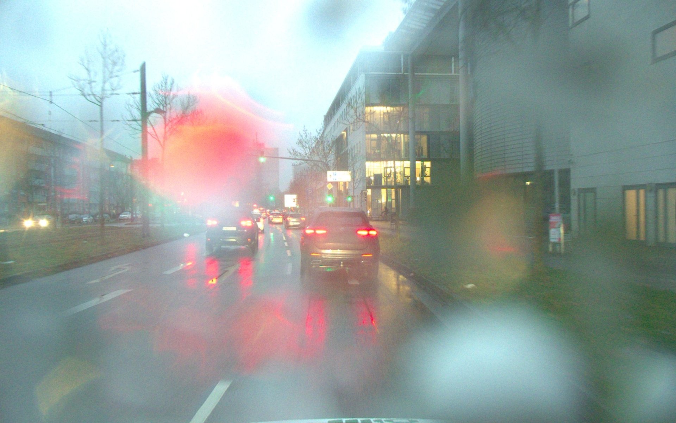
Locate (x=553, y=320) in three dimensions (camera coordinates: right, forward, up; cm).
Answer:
(255, 691, -131)

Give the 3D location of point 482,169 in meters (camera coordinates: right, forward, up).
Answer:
(10.55, 43.23, 2.83)

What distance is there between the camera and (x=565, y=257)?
695 inches

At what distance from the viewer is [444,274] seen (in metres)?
12.3

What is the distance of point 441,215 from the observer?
1795 inches

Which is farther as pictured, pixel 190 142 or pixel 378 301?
pixel 190 142

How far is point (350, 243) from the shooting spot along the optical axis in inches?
493

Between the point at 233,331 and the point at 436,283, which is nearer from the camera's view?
the point at 233,331

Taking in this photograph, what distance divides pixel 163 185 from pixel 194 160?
43.5 ft

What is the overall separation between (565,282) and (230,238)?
13031 millimetres

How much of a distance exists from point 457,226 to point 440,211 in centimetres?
304

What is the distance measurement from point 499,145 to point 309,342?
3110 centimetres

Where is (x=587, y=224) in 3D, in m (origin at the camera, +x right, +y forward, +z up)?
(10.85, 25.24, -0.69)

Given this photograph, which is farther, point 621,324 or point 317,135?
point 317,135

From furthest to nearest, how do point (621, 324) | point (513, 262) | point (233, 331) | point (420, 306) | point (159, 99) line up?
point (159, 99), point (513, 262), point (420, 306), point (233, 331), point (621, 324)

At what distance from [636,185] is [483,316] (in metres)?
16.7

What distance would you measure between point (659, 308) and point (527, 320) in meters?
1.95

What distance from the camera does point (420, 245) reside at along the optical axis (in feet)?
73.7

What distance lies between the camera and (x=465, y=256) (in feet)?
51.3

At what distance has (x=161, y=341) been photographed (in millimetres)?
6849

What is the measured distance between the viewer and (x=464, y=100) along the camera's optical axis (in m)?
41.8

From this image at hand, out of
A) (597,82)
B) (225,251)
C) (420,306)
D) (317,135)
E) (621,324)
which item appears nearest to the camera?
(621,324)

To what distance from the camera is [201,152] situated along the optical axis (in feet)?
158
